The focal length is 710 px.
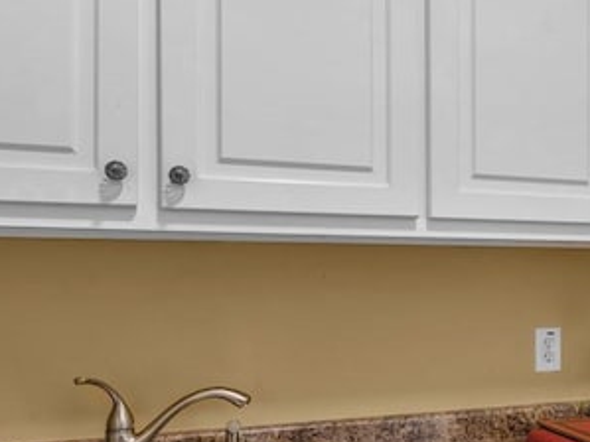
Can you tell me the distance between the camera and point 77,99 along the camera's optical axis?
1.18m

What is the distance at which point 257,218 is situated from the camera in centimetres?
124

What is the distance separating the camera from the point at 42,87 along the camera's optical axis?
1174mm

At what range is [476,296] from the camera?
1.67 meters

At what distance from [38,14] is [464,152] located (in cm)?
73

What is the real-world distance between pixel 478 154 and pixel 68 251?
819mm

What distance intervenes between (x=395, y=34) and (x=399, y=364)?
73 centimetres

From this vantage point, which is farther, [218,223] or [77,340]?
[77,340]

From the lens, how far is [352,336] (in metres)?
1.59

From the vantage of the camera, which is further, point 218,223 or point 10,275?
point 10,275

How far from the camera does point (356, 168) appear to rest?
127cm

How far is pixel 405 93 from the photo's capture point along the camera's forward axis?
1.29 meters

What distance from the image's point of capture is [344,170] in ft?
4.15

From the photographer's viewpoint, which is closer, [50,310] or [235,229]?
[235,229]

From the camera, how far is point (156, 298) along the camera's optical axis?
1.51 meters

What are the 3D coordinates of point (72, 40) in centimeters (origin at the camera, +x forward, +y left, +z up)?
(119, 33, 27)

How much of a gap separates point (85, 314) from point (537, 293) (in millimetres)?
1033

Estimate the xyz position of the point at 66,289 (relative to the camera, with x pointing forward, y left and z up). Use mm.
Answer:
(1478, 434, -137)

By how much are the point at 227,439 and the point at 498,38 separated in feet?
3.05

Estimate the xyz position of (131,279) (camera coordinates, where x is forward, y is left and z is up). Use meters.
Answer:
(1.51, 0.32, -0.12)

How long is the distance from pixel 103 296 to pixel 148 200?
372mm
